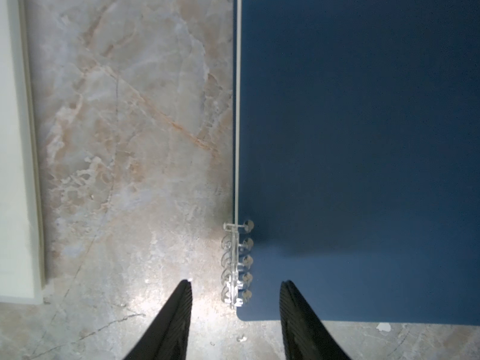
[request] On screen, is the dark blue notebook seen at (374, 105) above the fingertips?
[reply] Yes.
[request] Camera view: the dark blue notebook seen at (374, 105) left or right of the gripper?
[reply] Right.
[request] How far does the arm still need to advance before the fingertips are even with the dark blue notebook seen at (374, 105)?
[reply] 4.5 centimetres.
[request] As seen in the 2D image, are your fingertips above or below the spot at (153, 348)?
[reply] Above.
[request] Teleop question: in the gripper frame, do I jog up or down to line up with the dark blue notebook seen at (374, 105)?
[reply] Up.
